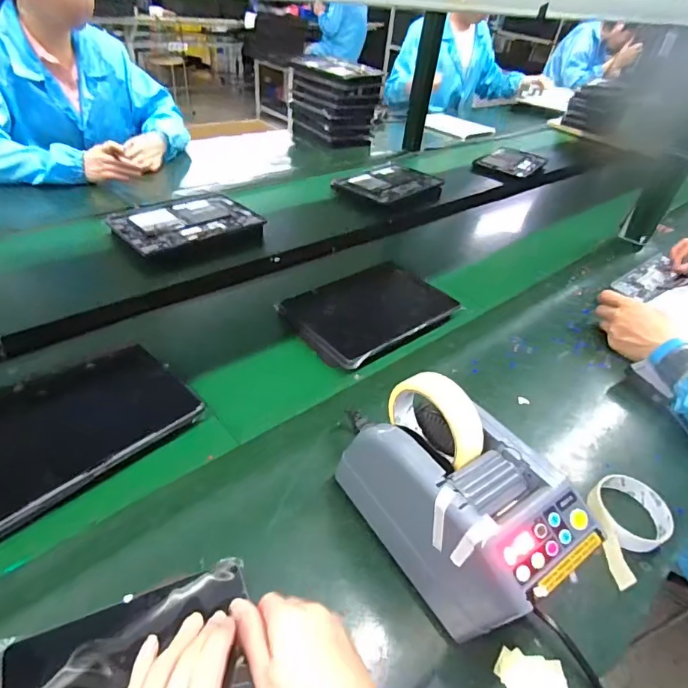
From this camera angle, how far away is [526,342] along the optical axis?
748 millimetres

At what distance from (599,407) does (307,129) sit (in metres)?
1.218

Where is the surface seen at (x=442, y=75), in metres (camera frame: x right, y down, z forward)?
(0.431, -1.165, 2.080)

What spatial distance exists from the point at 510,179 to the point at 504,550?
1.324m

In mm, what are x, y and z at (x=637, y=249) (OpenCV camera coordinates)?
(666, -209, 1064)

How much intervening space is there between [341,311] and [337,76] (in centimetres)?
95.4

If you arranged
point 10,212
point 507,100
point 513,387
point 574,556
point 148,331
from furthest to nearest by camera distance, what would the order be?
point 507,100
point 10,212
point 148,331
point 513,387
point 574,556

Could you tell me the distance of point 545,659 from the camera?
389 mm

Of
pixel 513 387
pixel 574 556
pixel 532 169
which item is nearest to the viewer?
pixel 574 556

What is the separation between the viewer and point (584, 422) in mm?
627

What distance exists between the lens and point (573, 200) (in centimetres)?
225.8

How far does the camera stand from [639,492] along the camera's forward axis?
0.534m

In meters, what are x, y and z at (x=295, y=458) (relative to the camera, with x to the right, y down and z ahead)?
(-0.052, 0.126, 0.495)

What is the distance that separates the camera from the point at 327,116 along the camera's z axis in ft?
4.621

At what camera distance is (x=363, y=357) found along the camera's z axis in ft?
2.053

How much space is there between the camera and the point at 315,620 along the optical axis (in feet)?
1.057

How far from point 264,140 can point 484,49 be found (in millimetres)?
1165

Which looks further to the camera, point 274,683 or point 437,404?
point 437,404

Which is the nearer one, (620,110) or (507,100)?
(620,110)

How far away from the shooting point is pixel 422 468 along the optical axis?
375 millimetres

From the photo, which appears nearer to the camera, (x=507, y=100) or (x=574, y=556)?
(x=574, y=556)

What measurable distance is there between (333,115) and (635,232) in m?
0.890

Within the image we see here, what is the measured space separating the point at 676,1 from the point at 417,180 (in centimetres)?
59.6
